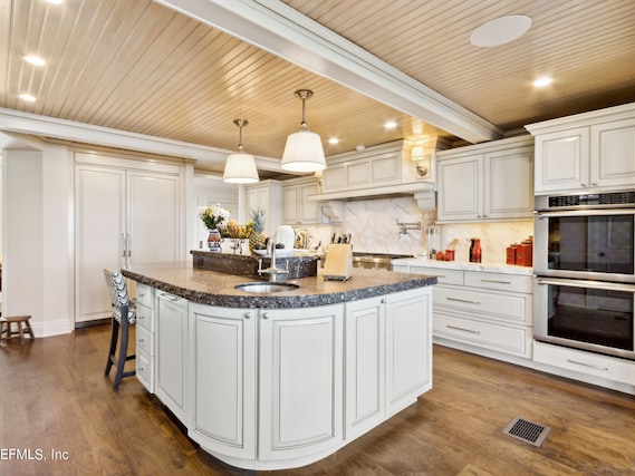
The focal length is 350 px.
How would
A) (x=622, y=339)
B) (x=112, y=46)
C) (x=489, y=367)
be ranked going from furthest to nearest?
(x=489, y=367), (x=622, y=339), (x=112, y=46)

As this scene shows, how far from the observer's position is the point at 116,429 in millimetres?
2229

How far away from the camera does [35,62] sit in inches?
99.0

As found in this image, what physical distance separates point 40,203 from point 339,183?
4023 mm

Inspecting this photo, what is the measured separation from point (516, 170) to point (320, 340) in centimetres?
306

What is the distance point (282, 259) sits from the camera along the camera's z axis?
2544 millimetres

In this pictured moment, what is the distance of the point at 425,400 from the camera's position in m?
2.73

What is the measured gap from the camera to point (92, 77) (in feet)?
9.10

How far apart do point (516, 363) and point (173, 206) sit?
16.3 feet

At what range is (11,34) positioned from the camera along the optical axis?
214 cm

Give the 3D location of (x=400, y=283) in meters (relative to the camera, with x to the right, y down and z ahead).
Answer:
(0.54, 0.30, 2.31)

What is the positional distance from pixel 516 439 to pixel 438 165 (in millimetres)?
3066

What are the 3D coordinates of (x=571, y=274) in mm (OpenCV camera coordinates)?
(2210, 321, 3132)

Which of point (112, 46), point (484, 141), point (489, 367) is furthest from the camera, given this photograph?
point (484, 141)

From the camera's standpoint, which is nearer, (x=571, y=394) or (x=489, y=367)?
(x=571, y=394)

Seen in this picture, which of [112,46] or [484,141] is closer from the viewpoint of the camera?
[112,46]

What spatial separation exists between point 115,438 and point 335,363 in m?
1.49

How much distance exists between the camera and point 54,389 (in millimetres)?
2772

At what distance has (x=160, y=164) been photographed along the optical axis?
5.28 m

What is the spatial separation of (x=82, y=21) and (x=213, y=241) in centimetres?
193

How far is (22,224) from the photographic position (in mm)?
4252

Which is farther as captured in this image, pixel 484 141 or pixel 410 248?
pixel 410 248

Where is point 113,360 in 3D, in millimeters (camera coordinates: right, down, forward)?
(-1803, 1083, 2993)
